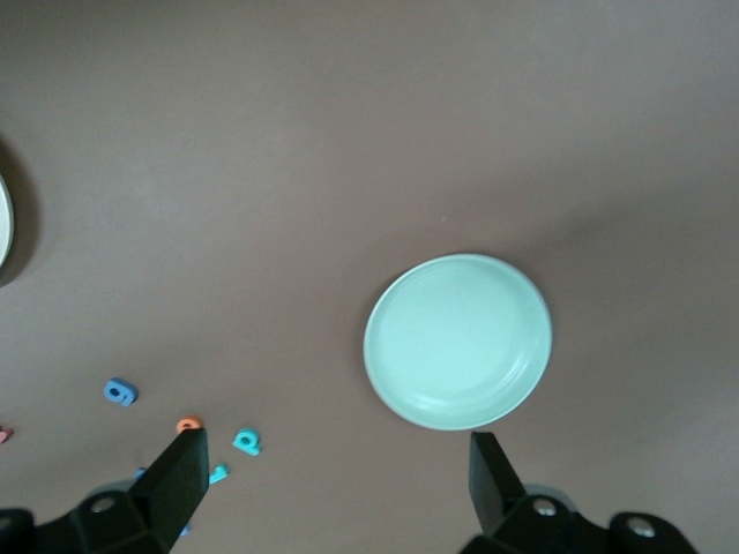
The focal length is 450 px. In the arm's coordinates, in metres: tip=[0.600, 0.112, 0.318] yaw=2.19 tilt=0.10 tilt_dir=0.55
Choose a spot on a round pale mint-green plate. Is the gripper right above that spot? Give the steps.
Round pale mint-green plate: pixel (457, 335)
Going straight down, the gripper lands at: (360, 271)
Error right in the image ≈ 0.106 m
Error up in the image ≈ -0.072 m
Image right, in the arm's axes = (cos(yaw), sin(yaw)) = (cos(2.19), sin(2.19)) = (-0.580, 0.814)
Image up, in the arm's axes = (-sin(yaw), cos(yaw)) = (-0.814, -0.580)
Move = error right × image right + error up × image up = 0.106 × (-0.580, 0.814) + (-0.072) × (-0.814, -0.580) = (-0.003, 0.128) m
New position = tip + move = (0.600, 0.112) + (-0.003, 0.128) = (0.597, 0.240) m
Distance to move = √((-0.003)² + 0.128²) = 0.128 m
Lined up (within 0.02 m)? 0.128 ≥ 0.02, so no
